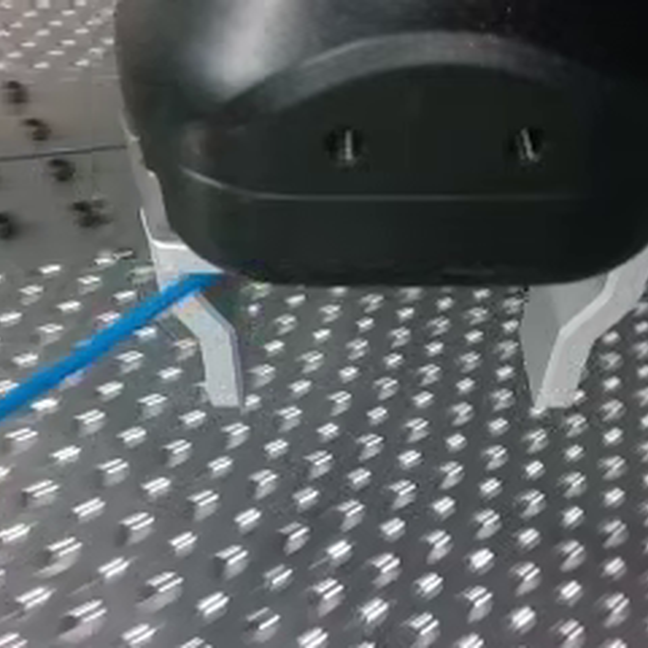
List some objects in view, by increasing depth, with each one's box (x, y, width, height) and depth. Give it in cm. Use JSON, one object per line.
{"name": "black screw", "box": [73, 200, 35, 30], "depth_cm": 32.0}
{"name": "black screw", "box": [46, 157, 30, 27], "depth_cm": 33.6}
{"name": "black screw", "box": [3, 81, 27, 24], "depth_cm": 36.7}

